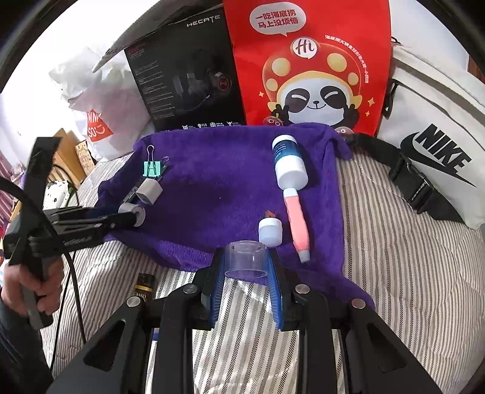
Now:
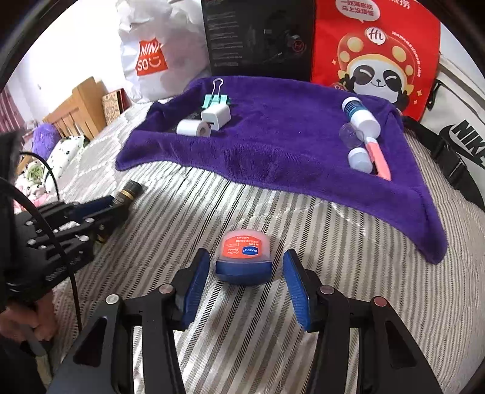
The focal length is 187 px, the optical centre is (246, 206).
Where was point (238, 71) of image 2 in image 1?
[176, 121]
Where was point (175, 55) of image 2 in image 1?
[116, 118]
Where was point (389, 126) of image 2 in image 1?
[326, 161]
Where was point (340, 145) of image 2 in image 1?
[260, 205]
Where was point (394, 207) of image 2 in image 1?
hidden
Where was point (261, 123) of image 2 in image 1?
[188, 191]
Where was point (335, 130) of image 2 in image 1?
[260, 184]
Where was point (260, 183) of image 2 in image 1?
[178, 266]
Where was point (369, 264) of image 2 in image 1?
[270, 335]
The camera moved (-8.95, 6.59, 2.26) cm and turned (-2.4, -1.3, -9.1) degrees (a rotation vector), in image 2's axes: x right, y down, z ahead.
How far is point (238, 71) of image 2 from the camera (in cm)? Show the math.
Same point in image 1: (176, 121)
Lens distortion: too large to triangulate
Depth ≈ 30.7 cm
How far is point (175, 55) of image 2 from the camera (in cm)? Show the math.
Same point in image 1: (116, 118)
Lens distortion: too large to triangulate
Depth ≈ 25.7 cm
